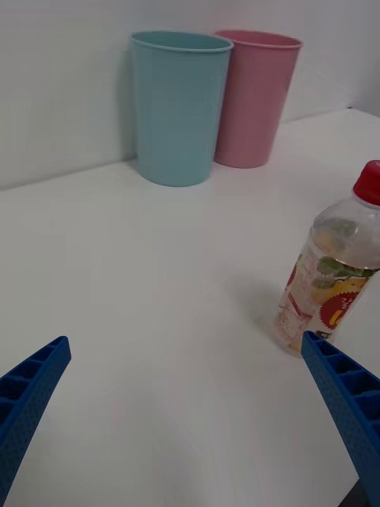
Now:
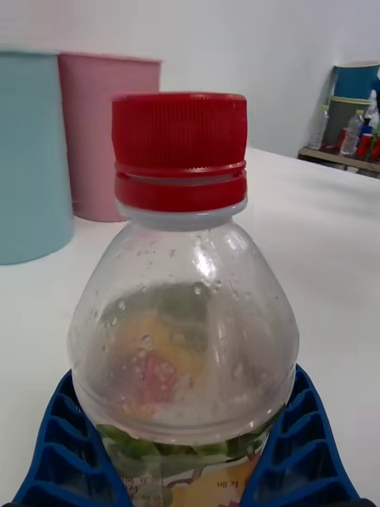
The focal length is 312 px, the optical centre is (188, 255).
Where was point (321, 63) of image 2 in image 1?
out of view
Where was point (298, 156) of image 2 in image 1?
out of view
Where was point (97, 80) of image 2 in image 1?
[254, 63]
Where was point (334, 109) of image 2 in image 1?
out of view
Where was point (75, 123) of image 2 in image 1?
[231, 94]
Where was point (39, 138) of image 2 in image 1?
[213, 106]
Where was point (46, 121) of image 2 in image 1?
[219, 95]
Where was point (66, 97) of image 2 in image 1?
[229, 74]
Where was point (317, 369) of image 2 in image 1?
hidden
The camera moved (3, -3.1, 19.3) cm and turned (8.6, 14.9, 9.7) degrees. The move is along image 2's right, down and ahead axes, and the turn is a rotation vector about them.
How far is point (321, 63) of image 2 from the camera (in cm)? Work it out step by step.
Match in image 1: out of view, so can't triangulate
Estimated depth ≈ 127.6 cm
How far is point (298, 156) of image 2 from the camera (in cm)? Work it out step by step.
Match in image 1: out of view, so can't triangulate
Estimated depth ≈ 150.8 cm
